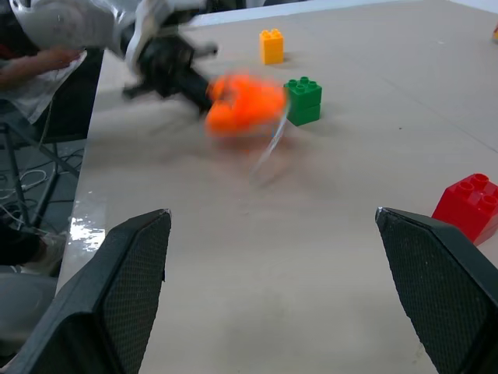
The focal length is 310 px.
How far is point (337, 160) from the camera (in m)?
0.284
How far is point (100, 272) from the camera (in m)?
0.062
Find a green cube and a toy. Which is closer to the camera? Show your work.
Green cube: at (305, 93), depth ~ 31.4 cm
Toy: at (270, 39), depth ~ 45.0 cm
Comparison: 31.4 < 45.0
Closer to the camera: green cube
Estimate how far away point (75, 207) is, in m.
0.265
